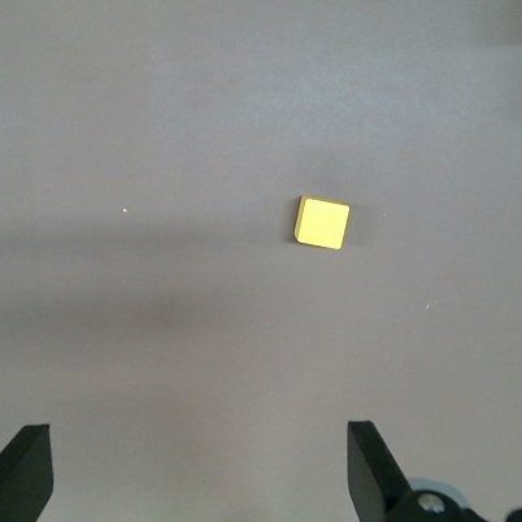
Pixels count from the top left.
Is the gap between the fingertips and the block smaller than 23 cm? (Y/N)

N

